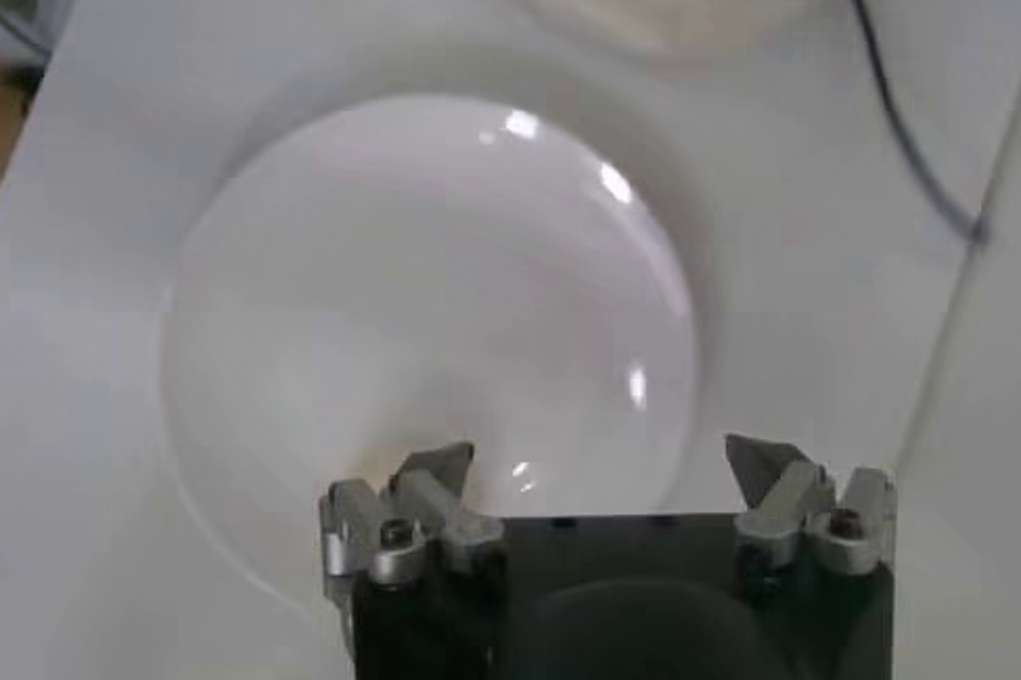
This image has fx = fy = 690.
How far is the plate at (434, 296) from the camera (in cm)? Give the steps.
Physical span: about 31.7 cm
Edges: (165, 417), (675, 254)
Span in the image = sqrt((675 - 165)^2 + (417 - 254)^2) = 535 px
Depth = focal length * physical span / span in the image = 690 * 31.7 / 535 = 40.9 cm
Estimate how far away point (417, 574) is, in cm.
14.7
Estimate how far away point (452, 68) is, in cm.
43.2
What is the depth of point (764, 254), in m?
0.479
